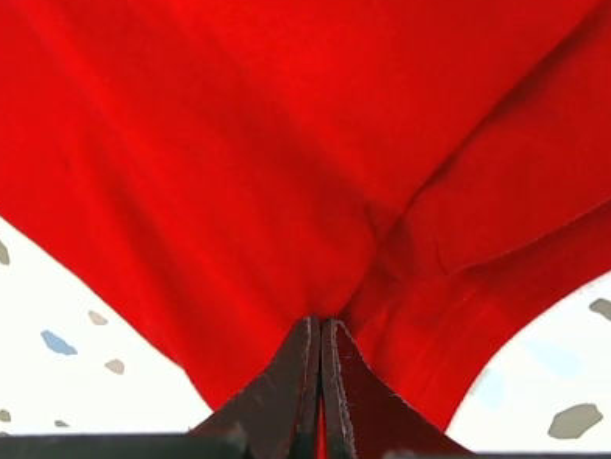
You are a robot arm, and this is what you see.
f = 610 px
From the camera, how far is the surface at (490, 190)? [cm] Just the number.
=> 17.0
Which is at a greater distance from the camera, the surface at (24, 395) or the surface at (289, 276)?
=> surface at (24, 395)
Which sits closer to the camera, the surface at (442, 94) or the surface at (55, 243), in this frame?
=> surface at (442, 94)
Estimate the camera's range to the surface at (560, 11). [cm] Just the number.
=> 15.1
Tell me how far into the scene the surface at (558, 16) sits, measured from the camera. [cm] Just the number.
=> 15.2
